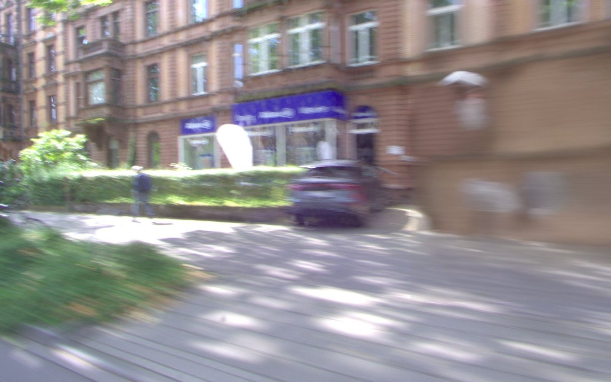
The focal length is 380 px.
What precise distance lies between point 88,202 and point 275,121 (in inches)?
328

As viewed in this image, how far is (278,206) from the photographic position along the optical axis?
37.9ft

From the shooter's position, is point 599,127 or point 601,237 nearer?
point 601,237

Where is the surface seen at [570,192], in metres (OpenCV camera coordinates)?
(5.16, 0.02, 7.87)

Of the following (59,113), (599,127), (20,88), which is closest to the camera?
(599,127)

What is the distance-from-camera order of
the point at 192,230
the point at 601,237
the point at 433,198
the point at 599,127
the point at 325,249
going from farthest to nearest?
1. the point at 433,198
2. the point at 599,127
3. the point at 192,230
4. the point at 601,237
5. the point at 325,249

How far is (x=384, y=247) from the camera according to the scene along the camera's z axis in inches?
292

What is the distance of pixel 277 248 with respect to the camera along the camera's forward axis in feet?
24.3

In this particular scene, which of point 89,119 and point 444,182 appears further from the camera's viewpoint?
point 89,119

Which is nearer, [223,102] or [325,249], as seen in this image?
[325,249]

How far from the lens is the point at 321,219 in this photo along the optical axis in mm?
11292

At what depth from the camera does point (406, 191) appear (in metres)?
15.2

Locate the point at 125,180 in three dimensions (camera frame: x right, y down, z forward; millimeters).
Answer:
(-6688, -390, 13827)

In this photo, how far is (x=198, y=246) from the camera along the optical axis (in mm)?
7728

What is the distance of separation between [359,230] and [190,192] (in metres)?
6.19

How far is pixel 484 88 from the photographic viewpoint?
553 inches

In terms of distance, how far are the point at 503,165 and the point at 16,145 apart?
3301 cm

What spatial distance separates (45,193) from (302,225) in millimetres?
13519

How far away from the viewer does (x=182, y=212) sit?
1276 cm

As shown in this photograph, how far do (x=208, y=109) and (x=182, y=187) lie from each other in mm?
8135

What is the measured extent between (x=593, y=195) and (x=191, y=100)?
59.3 ft

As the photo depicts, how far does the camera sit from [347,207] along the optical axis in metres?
9.24

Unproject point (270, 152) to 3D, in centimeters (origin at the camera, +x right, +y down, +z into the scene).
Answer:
(-158, -164, 1696)
